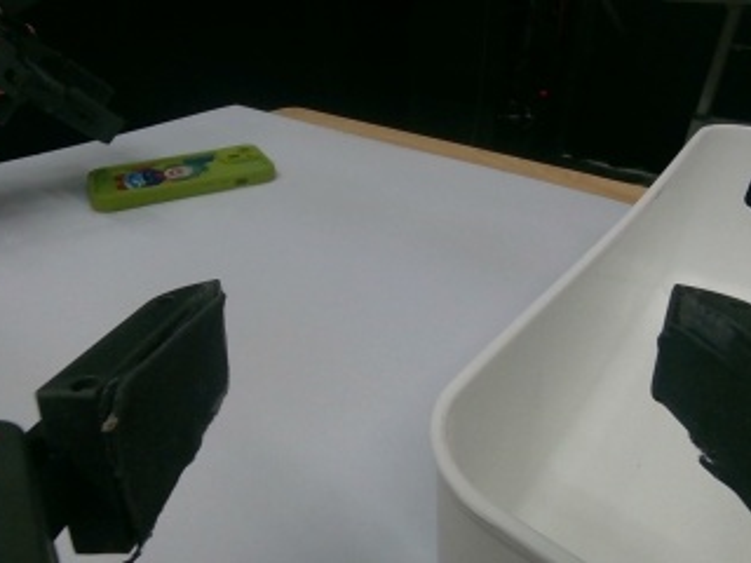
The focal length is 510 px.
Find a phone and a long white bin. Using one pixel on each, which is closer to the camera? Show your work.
Phone: at (132, 184), depth ~ 42.4 cm
Long white bin: at (573, 482), depth ~ 19.3 cm
Depths: 19.3 < 42.4
Answer: long white bin
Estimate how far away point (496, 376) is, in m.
0.117
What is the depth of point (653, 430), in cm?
21.2
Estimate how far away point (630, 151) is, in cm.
205.3
